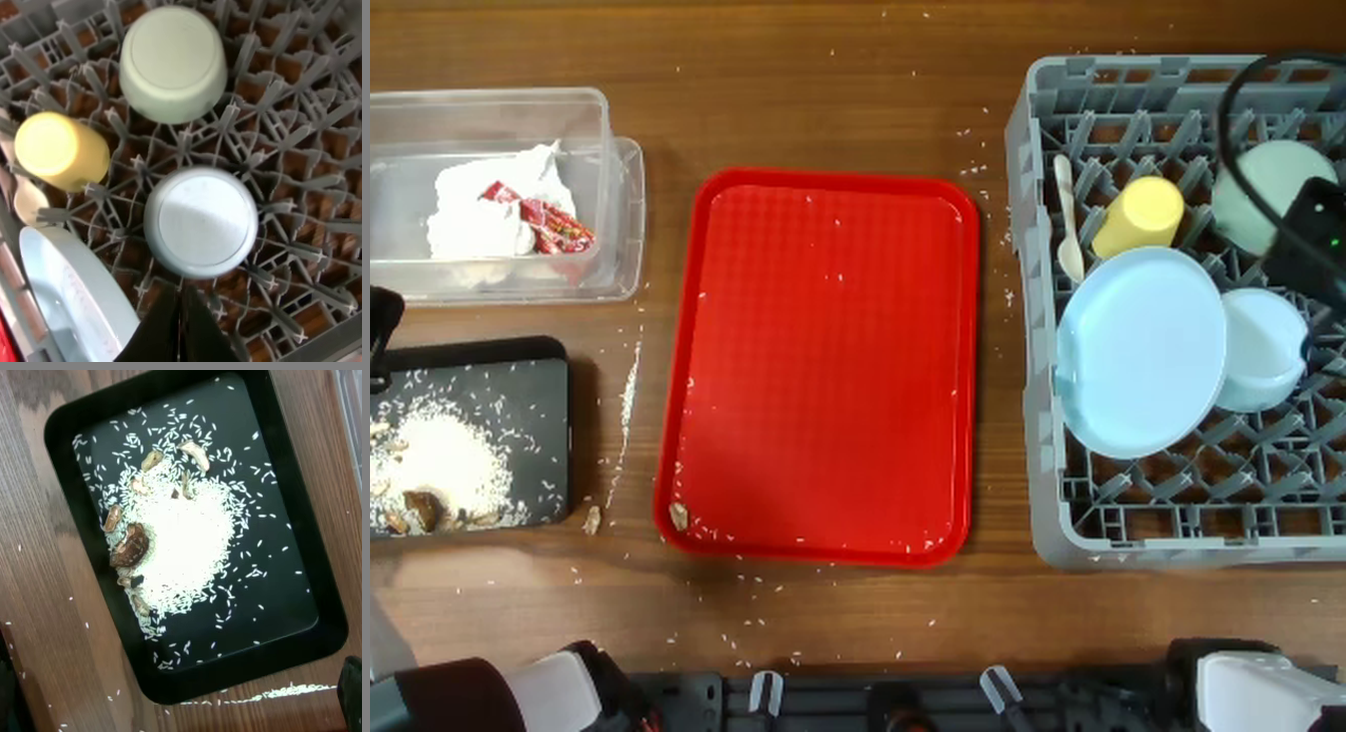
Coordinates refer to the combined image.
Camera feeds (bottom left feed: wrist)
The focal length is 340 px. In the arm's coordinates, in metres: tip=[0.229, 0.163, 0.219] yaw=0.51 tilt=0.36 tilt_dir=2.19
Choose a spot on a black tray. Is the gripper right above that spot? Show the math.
Black tray: at (301, 625)
Spot straight below the gripper: (184, 564)
Offset right in the image ≈ 0.112 m
Offset up in the image ≈ -0.058 m
Image right, in the arm's axes = (cos(yaw), sin(yaw)) = (cos(0.51), sin(0.51)) = (0.873, 0.488)
Image up, in the arm's axes = (-sin(yaw), cos(yaw)) = (-0.488, 0.873)
Move = offset right × image right + offset up × image up = 0.112 × (0.873, 0.488) + (-0.058) × (-0.488, 0.873) = (0.126, 0.004) m
New position = tip + move = (0.229, 0.163) + (0.126, 0.004) = (0.355, 0.167) m
Length of the move = √(0.126² + 0.004²) = 0.126 m
Lined up (within 0.02 m)? 0.126 ≥ 0.02, so no
